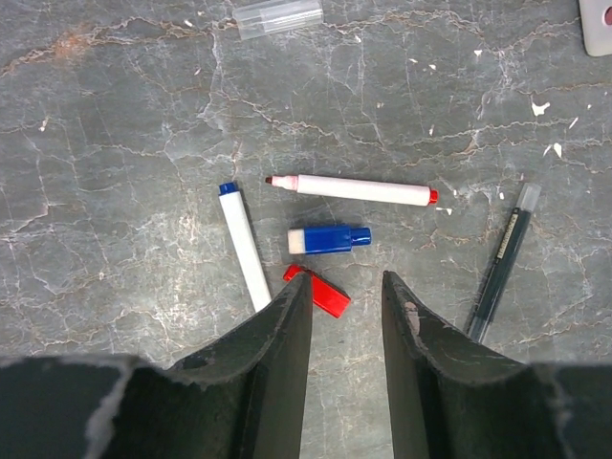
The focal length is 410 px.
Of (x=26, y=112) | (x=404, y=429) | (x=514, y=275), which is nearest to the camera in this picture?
(x=404, y=429)

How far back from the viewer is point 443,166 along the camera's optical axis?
8.33 inches

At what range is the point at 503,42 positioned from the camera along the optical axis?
8.16 inches

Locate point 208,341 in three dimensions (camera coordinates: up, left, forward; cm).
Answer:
(-5.6, 4.8, 21.3)

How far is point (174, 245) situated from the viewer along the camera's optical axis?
0.678ft

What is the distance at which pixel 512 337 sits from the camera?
0.224m

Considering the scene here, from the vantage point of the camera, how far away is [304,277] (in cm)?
13.9

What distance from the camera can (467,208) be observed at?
215 millimetres

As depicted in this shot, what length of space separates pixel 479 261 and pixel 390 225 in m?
0.055

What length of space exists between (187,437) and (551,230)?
0.232m

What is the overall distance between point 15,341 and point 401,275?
187mm

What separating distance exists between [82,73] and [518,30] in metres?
0.215

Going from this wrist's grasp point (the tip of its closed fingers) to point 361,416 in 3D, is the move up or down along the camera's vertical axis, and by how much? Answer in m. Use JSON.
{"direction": "down", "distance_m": 0.083}

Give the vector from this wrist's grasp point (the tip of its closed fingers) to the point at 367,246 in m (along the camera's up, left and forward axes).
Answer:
(0.010, -0.018, 0.065)

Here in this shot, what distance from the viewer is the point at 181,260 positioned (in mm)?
208

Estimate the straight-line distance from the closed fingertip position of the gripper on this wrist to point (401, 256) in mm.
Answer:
76

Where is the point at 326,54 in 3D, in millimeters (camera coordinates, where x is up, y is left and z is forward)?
(85, -10, 202)

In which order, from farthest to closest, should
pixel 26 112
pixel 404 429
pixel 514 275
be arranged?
pixel 514 275 > pixel 26 112 > pixel 404 429

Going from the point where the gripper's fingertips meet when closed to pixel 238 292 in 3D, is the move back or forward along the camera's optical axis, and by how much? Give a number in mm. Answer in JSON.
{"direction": "forward", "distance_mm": 63}

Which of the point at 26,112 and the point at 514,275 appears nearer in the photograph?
the point at 26,112

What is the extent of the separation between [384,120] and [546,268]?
4.93 inches

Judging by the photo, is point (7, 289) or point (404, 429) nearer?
point (404, 429)

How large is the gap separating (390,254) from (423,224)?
24 millimetres

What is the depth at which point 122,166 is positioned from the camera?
201 mm

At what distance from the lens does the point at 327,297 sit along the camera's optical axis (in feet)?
0.662

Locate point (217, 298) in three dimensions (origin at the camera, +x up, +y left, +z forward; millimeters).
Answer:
(-34, 43, 211)
